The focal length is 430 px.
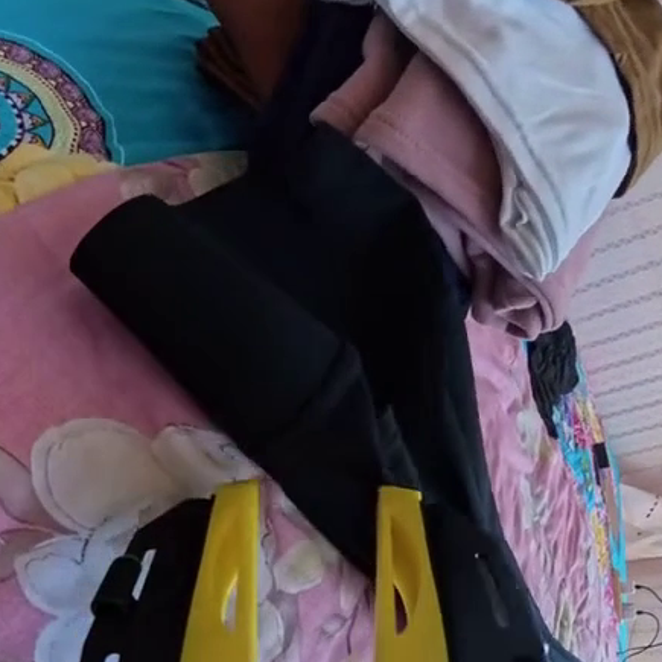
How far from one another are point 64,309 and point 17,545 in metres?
0.10

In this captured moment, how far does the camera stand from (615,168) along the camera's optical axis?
28.0 cm

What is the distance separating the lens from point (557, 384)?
101.0cm

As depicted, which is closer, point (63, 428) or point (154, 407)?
point (63, 428)

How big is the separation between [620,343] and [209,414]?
207.8 cm

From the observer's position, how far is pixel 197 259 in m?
0.16

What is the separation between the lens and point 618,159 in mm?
283

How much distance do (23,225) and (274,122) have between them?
15.6 cm

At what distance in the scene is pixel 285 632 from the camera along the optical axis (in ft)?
0.57

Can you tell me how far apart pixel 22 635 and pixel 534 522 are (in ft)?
2.15

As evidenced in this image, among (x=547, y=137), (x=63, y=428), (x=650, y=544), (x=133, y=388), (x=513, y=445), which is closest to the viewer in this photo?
(x=63, y=428)

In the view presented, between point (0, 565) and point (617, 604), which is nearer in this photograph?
point (0, 565)

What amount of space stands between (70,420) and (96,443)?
1.4 centimetres

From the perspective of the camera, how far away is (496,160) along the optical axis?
0.778ft

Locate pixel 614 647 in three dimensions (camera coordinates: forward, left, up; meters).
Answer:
(0.876, -0.894, -0.873)

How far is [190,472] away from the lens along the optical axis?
0.17m

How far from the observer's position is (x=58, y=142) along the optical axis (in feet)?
0.71

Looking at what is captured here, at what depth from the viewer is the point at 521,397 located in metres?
0.65

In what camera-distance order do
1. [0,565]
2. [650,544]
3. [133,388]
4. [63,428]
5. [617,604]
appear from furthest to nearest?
1. [650,544]
2. [617,604]
3. [133,388]
4. [63,428]
5. [0,565]

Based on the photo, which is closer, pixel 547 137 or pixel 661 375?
pixel 547 137

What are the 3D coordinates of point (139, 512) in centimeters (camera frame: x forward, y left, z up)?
(14.9, 7.8, -6.7)

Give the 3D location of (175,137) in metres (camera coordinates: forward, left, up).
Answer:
(0.294, 0.107, 0.145)
